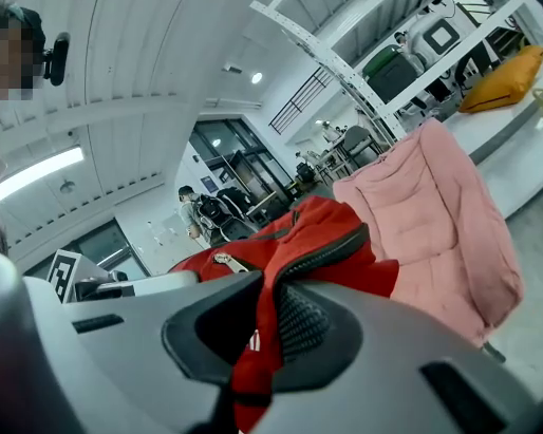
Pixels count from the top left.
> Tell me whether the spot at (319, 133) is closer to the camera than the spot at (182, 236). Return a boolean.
False
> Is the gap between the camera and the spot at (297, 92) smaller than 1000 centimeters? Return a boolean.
True
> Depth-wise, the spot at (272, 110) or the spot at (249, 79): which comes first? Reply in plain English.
Comparing how far the spot at (272, 110) and the spot at (249, 79) are from the camera, the nearer is the spot at (249, 79).
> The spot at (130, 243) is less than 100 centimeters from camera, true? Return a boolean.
False
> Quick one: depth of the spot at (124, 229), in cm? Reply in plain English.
In this image, the depth of the spot at (124, 229) is roughly 215 centimeters.
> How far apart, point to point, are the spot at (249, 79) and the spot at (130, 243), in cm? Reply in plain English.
The actual distance between the spot at (249, 79) and the spot at (130, 243) is close to 602 centimeters.
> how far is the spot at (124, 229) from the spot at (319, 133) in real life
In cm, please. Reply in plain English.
The spot at (319, 133) and the spot at (124, 229) sit about 647 centimeters from each other.
